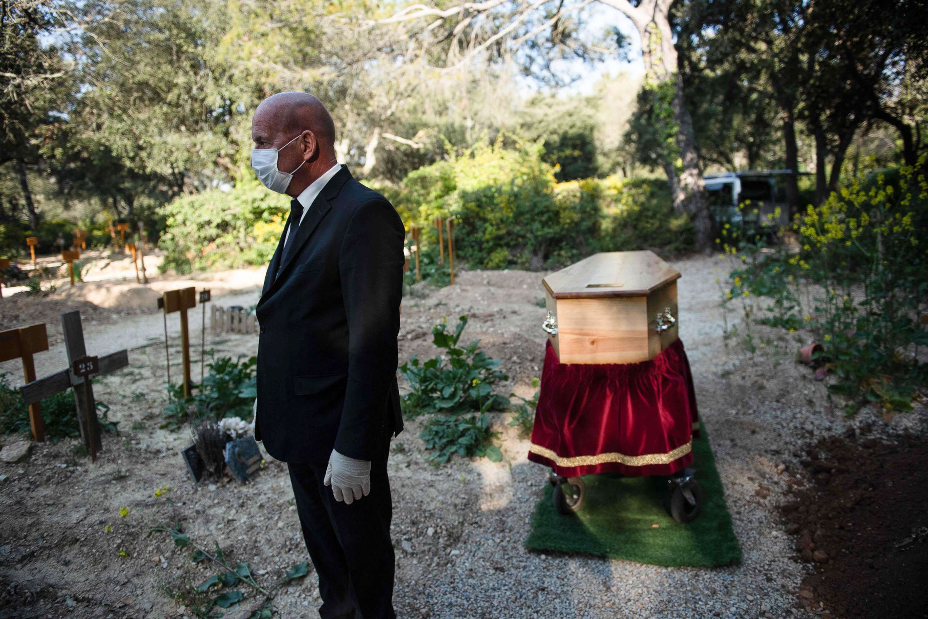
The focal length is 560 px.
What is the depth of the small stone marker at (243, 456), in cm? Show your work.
Opposite edges: (229, 441), (247, 479)
True size across the view ≈ 25.9 cm
Apparent size = √((247 − 229)² + (479 − 441)²) = 42 px
Depth = focal length × true size / apparent size = 560 × 25.9 / 42 = 345.3 cm
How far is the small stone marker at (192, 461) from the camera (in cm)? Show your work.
Opposite edges: (186, 447), (201, 479)
True size across the view ≈ 21.4 cm
Apparent size = √((201 − 186)² + (479 − 447)²) = 35 px
Depth = focal length × true size / apparent size = 560 × 21.4 / 35 = 342.4 cm
